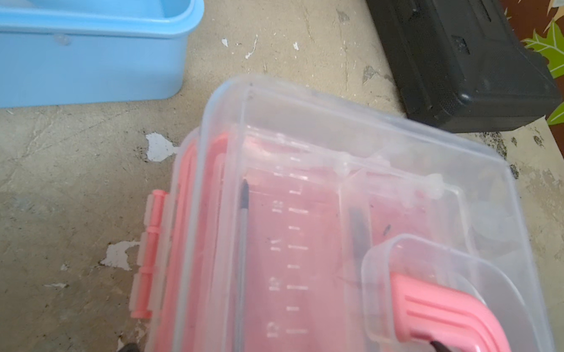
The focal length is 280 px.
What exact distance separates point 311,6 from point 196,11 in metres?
0.194

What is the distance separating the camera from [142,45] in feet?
0.533

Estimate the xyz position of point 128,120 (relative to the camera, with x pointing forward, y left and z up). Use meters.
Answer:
(0.201, 0.106, 0.035)

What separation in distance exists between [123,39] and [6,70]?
0.061m

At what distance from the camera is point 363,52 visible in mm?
328

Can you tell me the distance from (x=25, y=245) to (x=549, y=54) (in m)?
0.743

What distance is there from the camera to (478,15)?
1.057 feet

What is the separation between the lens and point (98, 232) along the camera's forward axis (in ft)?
0.558

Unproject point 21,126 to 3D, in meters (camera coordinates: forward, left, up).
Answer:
(0.177, 0.158, 0.027)

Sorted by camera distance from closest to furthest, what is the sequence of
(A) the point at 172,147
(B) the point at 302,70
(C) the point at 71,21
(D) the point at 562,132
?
(C) the point at 71,21
(A) the point at 172,147
(B) the point at 302,70
(D) the point at 562,132

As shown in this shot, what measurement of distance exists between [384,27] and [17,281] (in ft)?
1.251

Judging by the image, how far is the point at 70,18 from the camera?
0.454 ft

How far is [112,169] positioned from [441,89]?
287 millimetres

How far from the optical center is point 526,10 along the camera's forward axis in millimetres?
543

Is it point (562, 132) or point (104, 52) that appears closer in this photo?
point (104, 52)

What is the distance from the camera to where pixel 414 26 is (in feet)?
0.989

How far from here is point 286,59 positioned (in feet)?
0.911

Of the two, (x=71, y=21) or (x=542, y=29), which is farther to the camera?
(x=542, y=29)

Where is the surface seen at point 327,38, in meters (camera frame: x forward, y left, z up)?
(0.314, -0.049, 0.135)

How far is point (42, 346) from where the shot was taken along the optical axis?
142mm

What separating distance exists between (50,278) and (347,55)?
0.309 meters

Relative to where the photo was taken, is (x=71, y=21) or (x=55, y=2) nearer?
(x=71, y=21)

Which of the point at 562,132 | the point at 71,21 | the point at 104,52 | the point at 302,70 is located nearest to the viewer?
the point at 71,21
